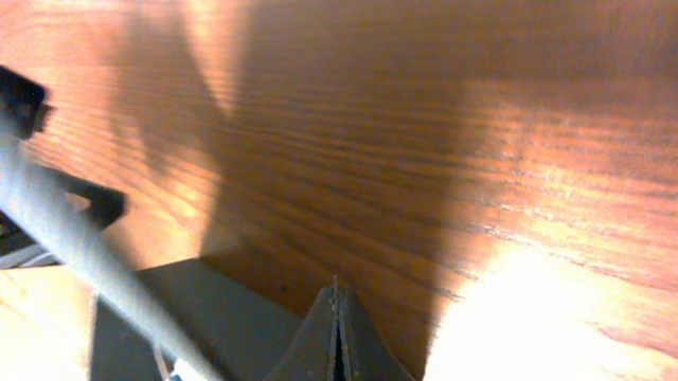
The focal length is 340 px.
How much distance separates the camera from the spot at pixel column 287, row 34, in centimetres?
22.9 centimetres
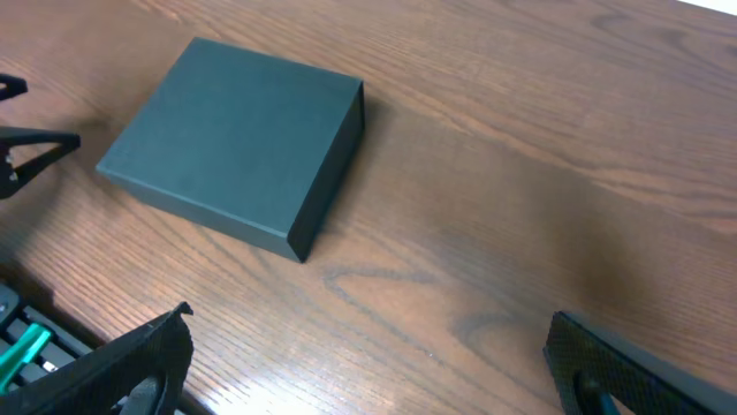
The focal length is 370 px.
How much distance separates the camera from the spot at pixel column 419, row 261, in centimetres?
38.3 centimetres
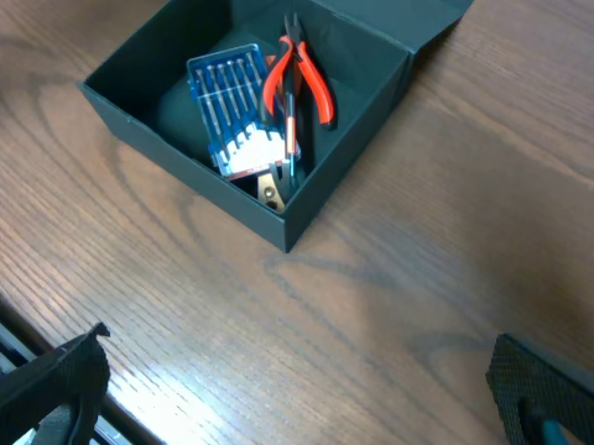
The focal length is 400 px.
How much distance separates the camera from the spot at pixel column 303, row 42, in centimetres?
36.8 centimetres
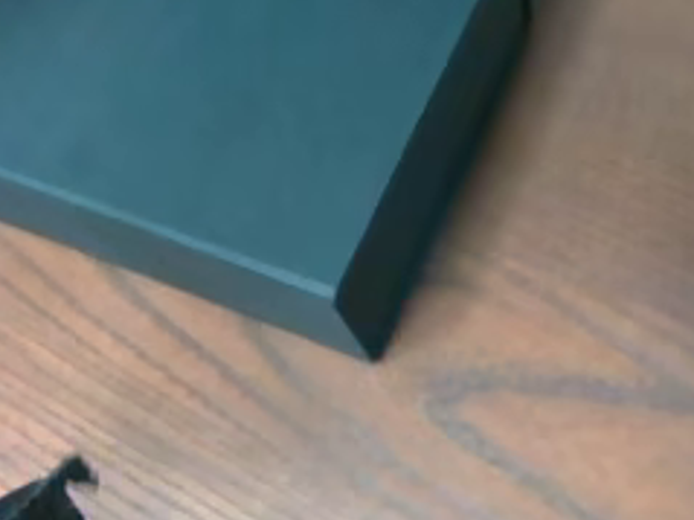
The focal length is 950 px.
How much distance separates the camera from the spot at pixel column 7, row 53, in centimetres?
38.3 centimetres
